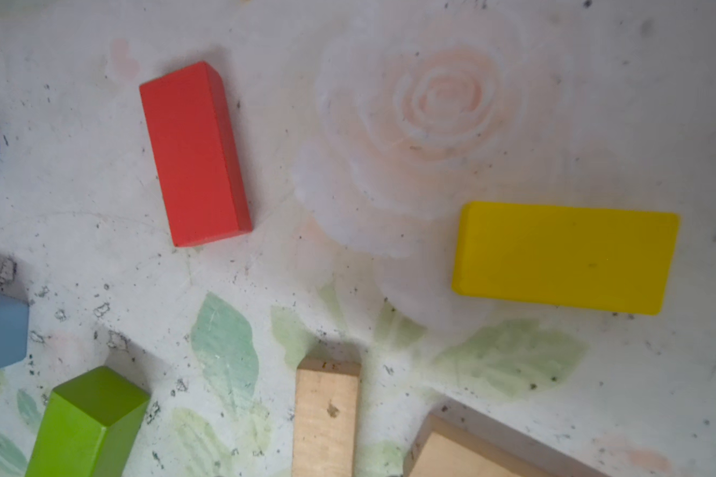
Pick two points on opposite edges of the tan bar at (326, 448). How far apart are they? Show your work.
Real span ≈ 2.5 cm
Opposite edges: (293, 446), (355, 451)
Span in pixels = √((355 - 293)² + (451 - 446)²) = 62 px
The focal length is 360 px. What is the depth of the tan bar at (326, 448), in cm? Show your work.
Distance from the camera = focal length × real span / span in pixels = 360 × 2.5 / 62 = 14.5 cm
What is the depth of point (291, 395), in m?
0.160
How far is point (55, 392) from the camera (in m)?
0.150
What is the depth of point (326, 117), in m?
0.141
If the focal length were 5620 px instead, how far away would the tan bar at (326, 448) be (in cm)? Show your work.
Distance from the camera = focal length × real span / span in pixels = 5620 × 2.5 / 62 = 226.6 cm
